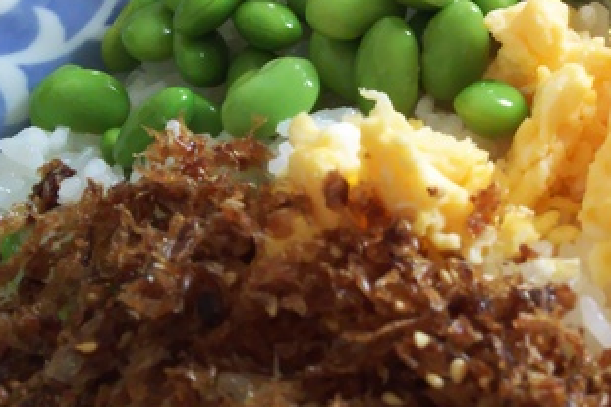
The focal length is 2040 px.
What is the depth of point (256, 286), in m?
0.240
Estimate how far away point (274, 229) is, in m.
0.247
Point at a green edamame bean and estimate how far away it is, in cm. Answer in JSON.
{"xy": [79, 99], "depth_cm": 28.5}
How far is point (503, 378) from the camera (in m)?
0.227
